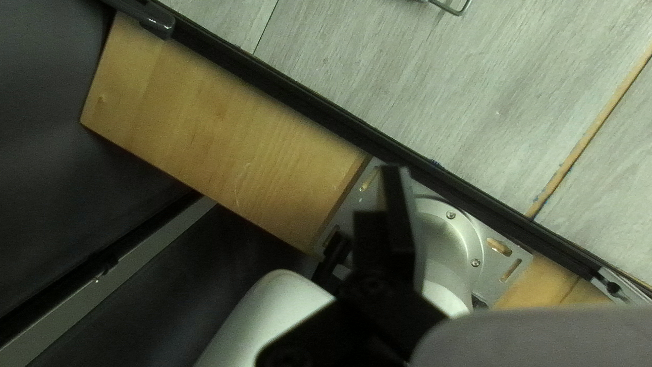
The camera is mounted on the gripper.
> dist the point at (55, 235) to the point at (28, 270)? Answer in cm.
4.6
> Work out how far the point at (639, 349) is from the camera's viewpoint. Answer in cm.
7.2
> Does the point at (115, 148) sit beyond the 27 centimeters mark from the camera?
Yes.
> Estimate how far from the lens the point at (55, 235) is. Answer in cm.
60.9
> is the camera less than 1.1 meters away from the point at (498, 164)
Yes.
